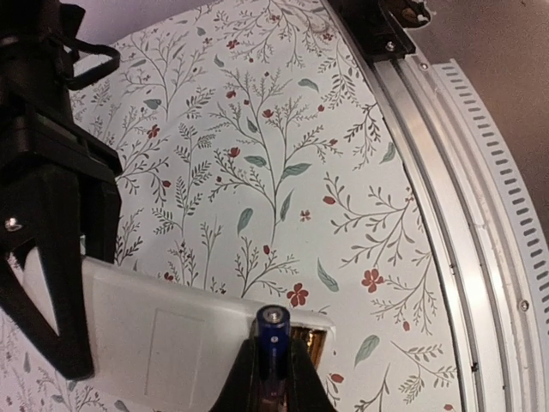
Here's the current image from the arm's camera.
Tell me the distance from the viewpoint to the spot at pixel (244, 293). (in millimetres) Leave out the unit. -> 243
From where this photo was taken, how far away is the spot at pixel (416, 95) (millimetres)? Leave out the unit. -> 279
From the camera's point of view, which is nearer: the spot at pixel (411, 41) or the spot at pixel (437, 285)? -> spot at pixel (437, 285)
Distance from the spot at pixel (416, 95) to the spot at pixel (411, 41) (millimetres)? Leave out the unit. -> 81
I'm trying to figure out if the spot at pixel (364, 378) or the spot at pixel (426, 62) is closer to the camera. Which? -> spot at pixel (364, 378)
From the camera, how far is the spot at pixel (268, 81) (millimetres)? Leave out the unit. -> 322
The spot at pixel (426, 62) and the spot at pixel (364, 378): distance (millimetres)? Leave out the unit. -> 343
